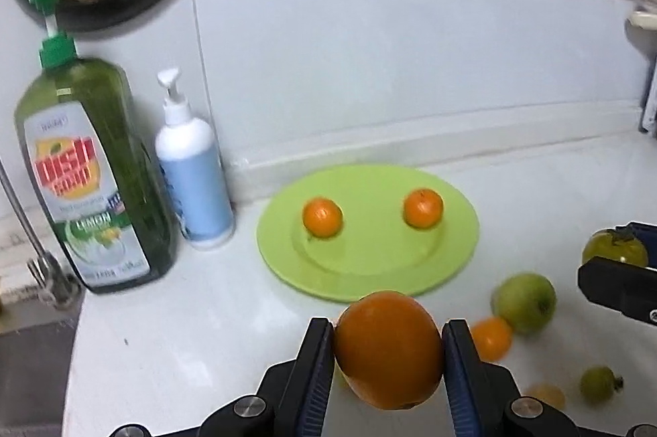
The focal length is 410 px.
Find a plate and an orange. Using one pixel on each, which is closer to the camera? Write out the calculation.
Plate: pixel (375, 253), depth ≈ 39.8 cm
Orange: pixel (386, 340), depth ≈ 10.7 cm
Depths: 10.7 < 39.8
Closer: orange
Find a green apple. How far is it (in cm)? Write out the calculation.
Pixel: (524, 298)
Opposite edges: (508, 323), (546, 277)
Size in pixels = √((546 − 508)² + (323 − 277)²) = 60 px
Physical size ≈ 4.6 cm
Depth = focal length × physical size ÷ size in pixels = 410 × 4.6 ÷ 60 = 31.4 cm
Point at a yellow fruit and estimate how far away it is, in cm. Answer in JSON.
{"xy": [617, 244], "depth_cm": 14.4}
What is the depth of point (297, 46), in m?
0.411
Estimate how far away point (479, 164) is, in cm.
55.2
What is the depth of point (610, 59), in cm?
57.5
